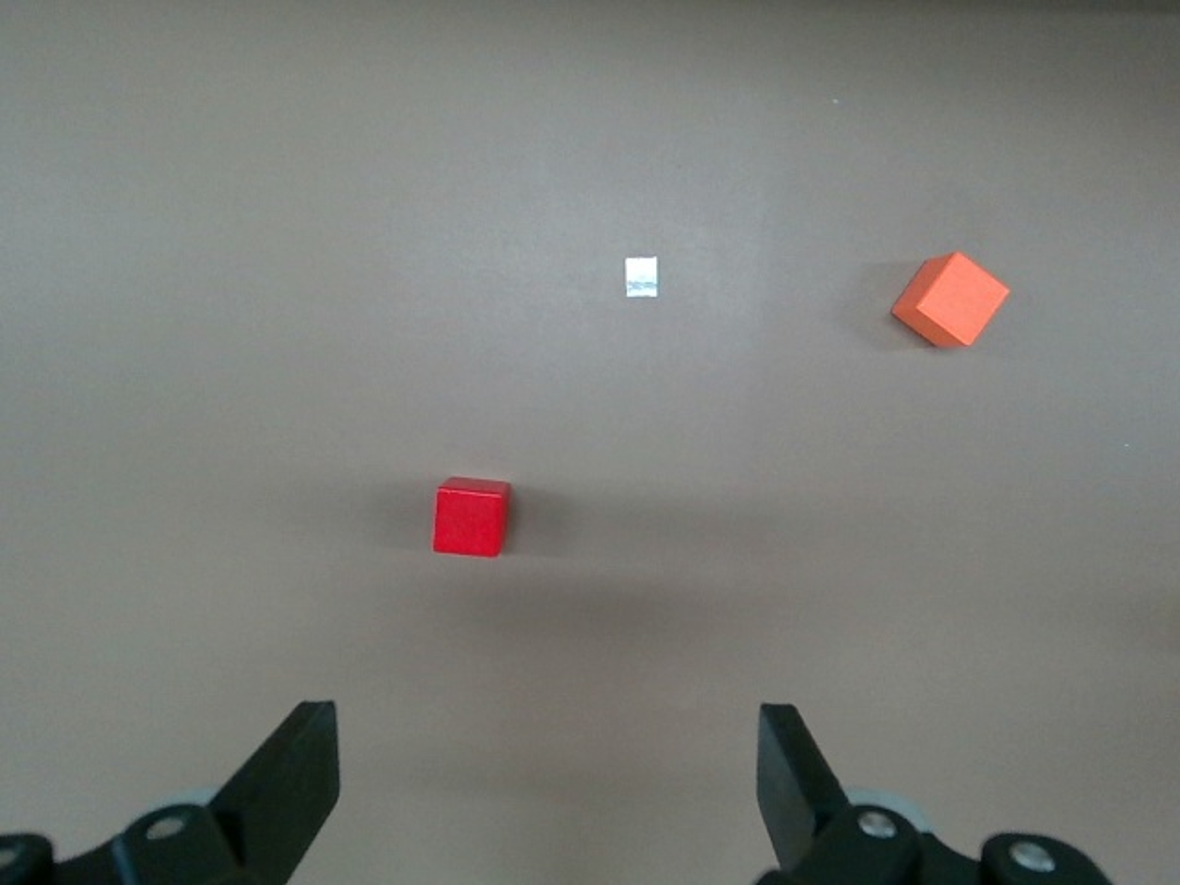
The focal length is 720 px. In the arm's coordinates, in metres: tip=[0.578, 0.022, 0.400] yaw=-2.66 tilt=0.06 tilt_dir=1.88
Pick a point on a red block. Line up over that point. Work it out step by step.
Red block: pixel (469, 506)
Going straight down, the gripper lands at: (588, 453)
Gap right in the picture ≈ -0.088 m
Gap up in the picture ≈ -0.030 m
Picture right, in the arm's axes = (cos(yaw), sin(yaw)) = (cos(-2.66), sin(-2.66)) = (-0.886, -0.463)
Picture up, in the arm's axes = (-sin(yaw), cos(yaw)) = (0.463, -0.886)
Move = gap right × picture right + gap up × picture up = -0.088 × (-0.886, -0.463) + (-0.030) × (0.463, -0.886) = (0.064, 0.067) m
Goal = tip + move = (0.578, 0.022) + (0.064, 0.067) = (0.642, 0.089) m
Length of the move = √(0.064² + 0.067²) = 0.093 m
Already lined up (within 0.02 m)? 0.093 ≥ 0.02, so no
